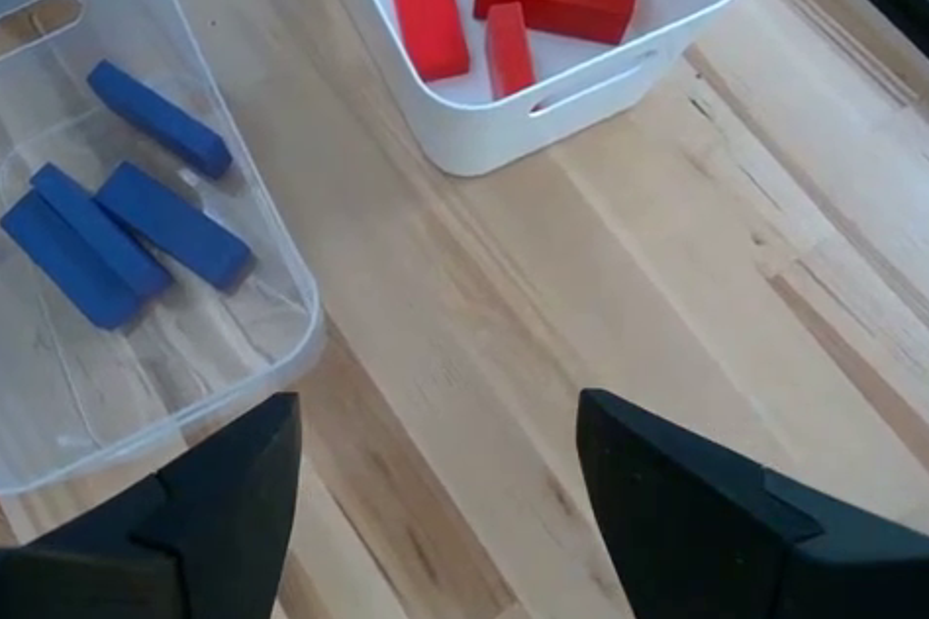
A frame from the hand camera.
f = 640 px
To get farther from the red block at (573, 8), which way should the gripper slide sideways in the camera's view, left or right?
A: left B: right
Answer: A
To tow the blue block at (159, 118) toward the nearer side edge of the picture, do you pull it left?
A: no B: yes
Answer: B
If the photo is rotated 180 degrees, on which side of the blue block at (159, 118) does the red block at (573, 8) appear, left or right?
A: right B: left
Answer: B
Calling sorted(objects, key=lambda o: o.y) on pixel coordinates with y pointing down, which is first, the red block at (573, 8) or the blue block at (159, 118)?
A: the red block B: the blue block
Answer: A
